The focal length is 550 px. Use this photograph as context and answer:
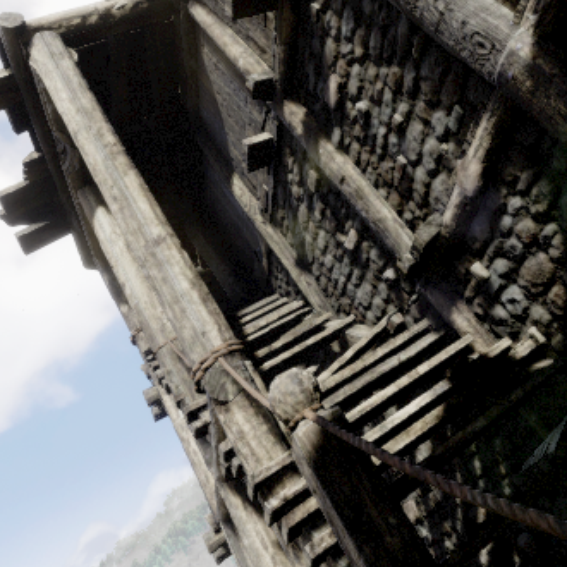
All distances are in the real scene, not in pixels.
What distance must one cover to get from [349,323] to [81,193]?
4.56m

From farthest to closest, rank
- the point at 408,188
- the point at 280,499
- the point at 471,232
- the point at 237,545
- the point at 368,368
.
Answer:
the point at 237,545 > the point at 368,368 > the point at 408,188 > the point at 471,232 > the point at 280,499

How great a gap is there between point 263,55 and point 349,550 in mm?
5531

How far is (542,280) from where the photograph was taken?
383 cm

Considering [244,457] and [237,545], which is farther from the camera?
[237,545]

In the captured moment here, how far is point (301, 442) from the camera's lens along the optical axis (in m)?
2.89

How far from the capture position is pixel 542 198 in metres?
3.47

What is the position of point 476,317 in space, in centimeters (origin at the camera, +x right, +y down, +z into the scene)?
(172, 31, 475)

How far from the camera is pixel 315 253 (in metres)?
7.48

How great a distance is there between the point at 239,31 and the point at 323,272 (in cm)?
328

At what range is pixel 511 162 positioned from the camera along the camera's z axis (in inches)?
141

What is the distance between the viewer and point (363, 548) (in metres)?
2.65

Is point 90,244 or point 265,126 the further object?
point 90,244

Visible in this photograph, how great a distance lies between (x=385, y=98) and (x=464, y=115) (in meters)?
1.06

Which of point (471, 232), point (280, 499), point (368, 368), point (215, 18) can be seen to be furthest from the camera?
point (215, 18)

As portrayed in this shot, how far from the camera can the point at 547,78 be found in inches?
113

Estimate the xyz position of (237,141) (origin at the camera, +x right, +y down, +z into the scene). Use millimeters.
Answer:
(-674, -2152, 8367)

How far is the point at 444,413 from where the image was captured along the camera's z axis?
3802 mm

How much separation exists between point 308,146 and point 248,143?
3.58ft

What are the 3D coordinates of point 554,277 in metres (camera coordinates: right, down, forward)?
(1.93, -0.03, 3.71)

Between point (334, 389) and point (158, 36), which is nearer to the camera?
point (334, 389)

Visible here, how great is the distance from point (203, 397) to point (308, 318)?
6.65ft

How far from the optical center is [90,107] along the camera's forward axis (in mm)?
6383
